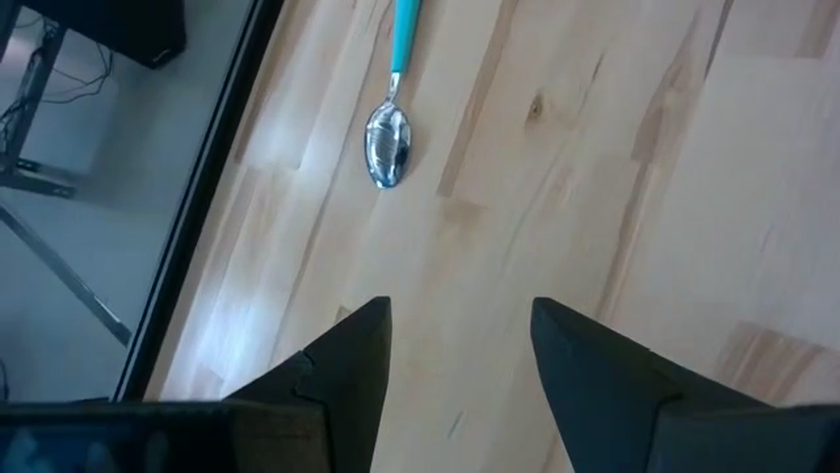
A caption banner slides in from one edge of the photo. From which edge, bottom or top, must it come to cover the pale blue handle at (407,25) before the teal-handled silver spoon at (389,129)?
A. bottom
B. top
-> B. top
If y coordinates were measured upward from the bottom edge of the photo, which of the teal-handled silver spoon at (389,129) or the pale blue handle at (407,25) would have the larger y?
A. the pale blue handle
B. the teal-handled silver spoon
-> A. the pale blue handle
